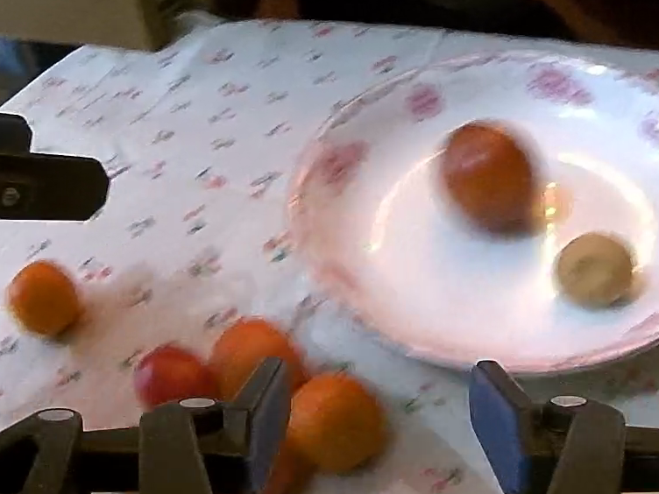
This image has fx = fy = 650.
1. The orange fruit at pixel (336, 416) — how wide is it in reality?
Just about 2.9 centimetres.
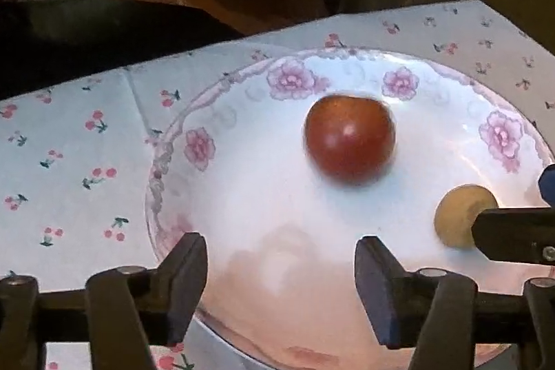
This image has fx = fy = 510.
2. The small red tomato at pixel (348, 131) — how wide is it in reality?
Just about 4.0 centimetres.
